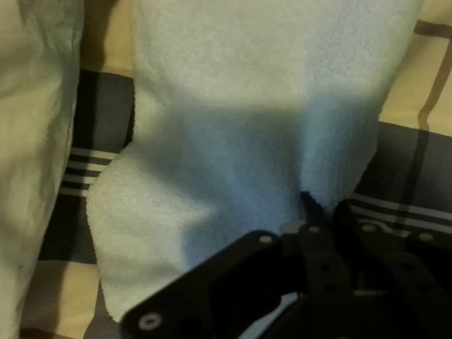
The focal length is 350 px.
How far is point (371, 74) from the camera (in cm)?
15.1
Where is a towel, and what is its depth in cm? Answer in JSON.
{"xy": [266, 71], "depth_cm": 16.5}
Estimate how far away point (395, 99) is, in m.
0.272
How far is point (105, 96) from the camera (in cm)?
25.9
